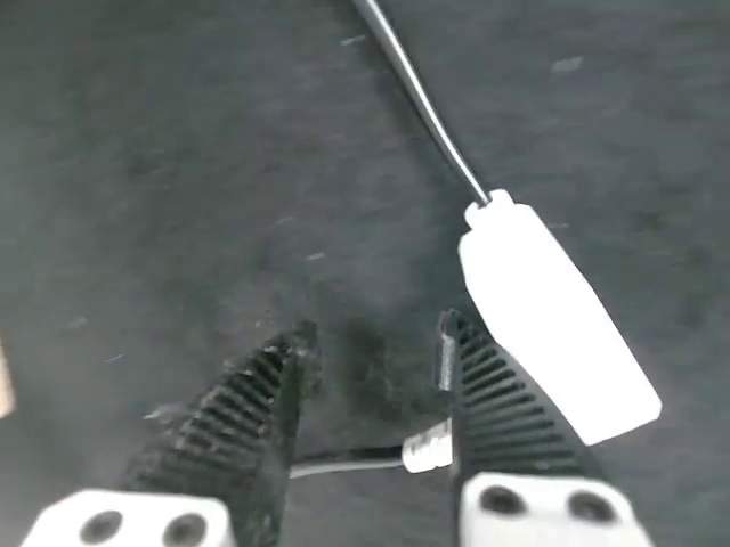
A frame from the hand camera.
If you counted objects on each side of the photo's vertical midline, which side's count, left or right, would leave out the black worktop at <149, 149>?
right
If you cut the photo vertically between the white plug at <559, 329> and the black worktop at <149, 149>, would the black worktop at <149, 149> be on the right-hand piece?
no
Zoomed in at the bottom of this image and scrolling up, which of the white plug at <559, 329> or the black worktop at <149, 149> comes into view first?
the white plug
